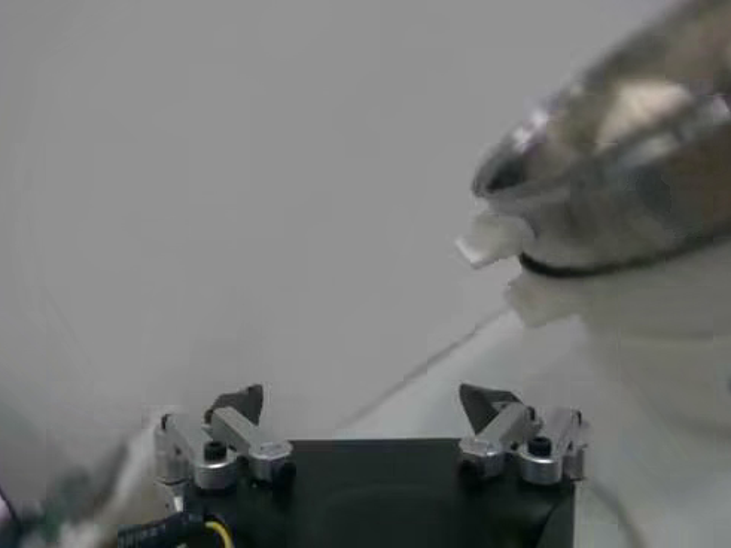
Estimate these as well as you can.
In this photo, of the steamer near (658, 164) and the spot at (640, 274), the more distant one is the spot at (640, 274).
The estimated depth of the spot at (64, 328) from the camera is 698 millimetres.
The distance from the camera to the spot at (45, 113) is 637 millimetres.
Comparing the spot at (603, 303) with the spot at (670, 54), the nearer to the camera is the spot at (603, 303).
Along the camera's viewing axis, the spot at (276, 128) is 654 millimetres out.
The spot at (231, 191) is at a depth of 669 millimetres.
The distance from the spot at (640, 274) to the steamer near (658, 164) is 66 millimetres.
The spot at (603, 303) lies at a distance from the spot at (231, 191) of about 502 millimetres.
